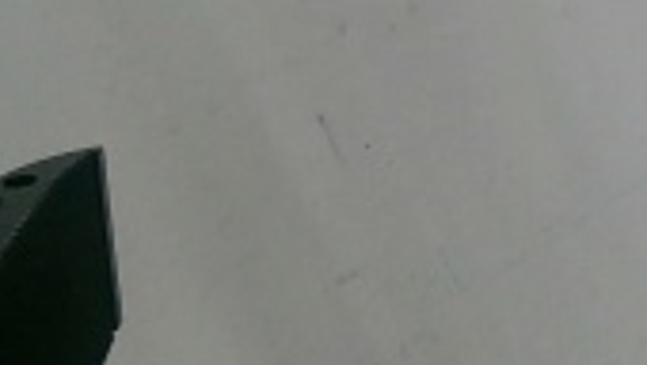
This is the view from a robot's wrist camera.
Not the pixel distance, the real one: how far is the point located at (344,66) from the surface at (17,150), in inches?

3.6in

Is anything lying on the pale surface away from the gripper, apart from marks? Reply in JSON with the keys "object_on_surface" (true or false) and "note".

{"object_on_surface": false, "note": "Only small marks and faint scratches are on the surface."}

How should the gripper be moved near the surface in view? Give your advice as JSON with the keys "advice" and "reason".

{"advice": "Move slowly and avoid dragging the gripper across the surface.", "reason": "A hard edge could leave marks on it."}

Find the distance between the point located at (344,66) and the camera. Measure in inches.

9.4in

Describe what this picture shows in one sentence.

A dark, angular piece, likely part of the gripper, enters from the left in front of a plain grey surface with a few small specks and faint scratches.

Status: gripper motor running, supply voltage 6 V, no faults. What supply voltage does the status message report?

The reported supply voltage is 6 V.

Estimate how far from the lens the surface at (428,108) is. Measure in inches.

9.6in

